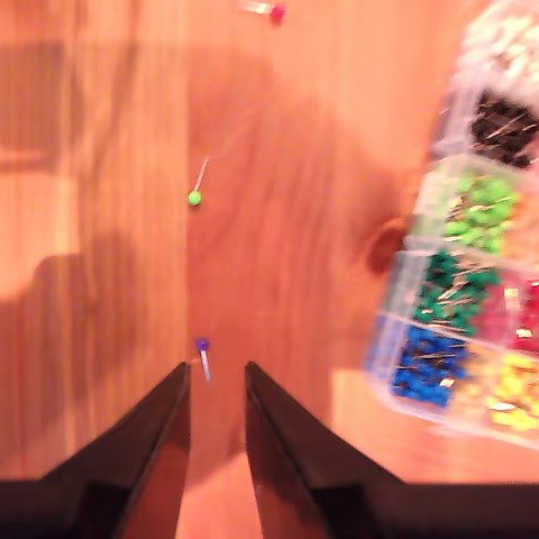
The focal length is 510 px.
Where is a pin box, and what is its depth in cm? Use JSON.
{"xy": [465, 358], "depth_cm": 15.9}
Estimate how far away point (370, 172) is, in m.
0.16
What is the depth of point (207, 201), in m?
0.16
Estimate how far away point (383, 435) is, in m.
0.17
